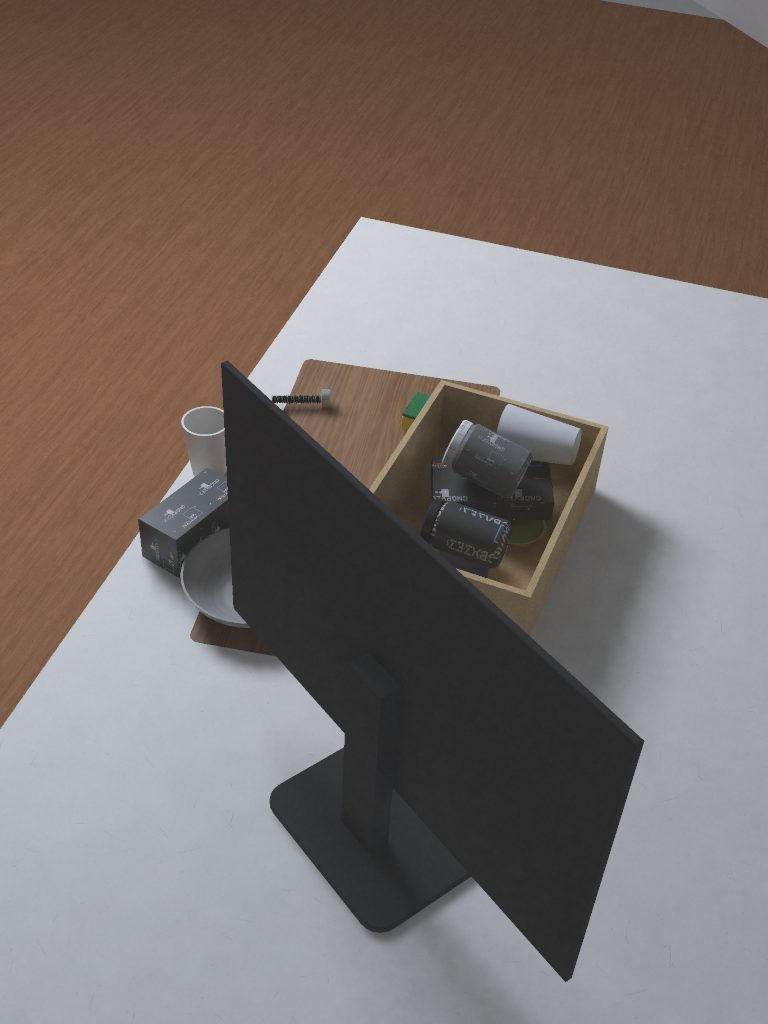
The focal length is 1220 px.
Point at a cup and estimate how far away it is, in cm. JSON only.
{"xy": [205, 439], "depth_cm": 175.9}
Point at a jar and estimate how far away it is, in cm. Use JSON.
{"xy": [466, 532], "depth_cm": 161.1}
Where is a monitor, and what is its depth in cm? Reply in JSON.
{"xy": [416, 702], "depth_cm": 117.6}
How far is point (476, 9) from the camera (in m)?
5.453
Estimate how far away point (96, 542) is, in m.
2.807
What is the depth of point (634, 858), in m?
1.379
